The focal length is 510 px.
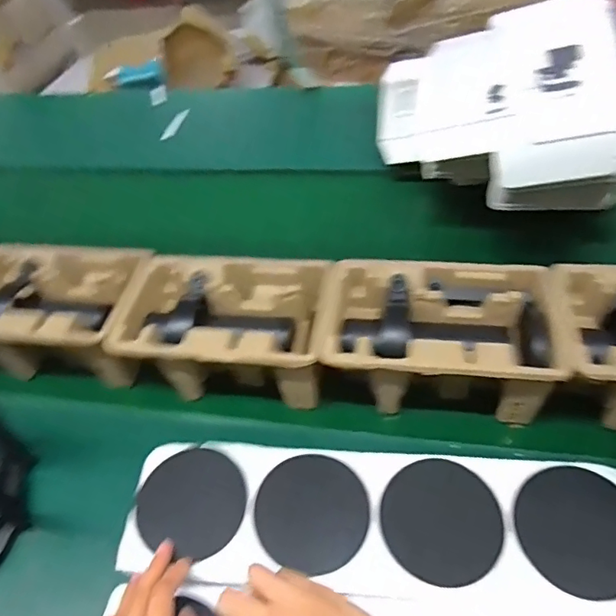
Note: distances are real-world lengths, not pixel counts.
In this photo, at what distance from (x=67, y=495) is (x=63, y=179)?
3.256 feet

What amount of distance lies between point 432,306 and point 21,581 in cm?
50.4

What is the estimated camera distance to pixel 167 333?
54.8cm

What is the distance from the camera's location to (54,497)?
1.777 feet

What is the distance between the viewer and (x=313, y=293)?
57.9 centimetres

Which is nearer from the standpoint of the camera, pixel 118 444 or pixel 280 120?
pixel 118 444

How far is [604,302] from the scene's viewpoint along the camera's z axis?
1.724ft

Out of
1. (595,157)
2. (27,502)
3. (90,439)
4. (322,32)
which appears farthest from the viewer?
(322,32)

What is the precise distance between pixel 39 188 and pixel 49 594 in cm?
104.5

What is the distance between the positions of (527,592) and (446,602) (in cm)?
5.6

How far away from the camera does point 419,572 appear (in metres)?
0.377

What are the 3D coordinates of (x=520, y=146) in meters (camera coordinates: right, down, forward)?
(0.284, -0.217, 0.689)

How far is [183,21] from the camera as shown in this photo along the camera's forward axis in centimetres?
213.6

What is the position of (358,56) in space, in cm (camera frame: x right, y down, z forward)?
(19.8, -98.0, 200.1)

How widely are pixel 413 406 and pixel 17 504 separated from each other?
42.7 centimetres

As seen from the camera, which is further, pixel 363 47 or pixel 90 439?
pixel 363 47

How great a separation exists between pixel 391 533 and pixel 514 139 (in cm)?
54.6

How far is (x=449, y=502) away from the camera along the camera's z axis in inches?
16.06

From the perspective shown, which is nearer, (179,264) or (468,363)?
(468,363)

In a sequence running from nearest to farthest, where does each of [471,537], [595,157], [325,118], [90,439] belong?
[471,537], [90,439], [595,157], [325,118]

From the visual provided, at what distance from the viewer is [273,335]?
529 millimetres

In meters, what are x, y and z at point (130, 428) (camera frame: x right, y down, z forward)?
(-0.207, 0.140, 0.598)

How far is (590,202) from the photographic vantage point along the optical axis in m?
0.660
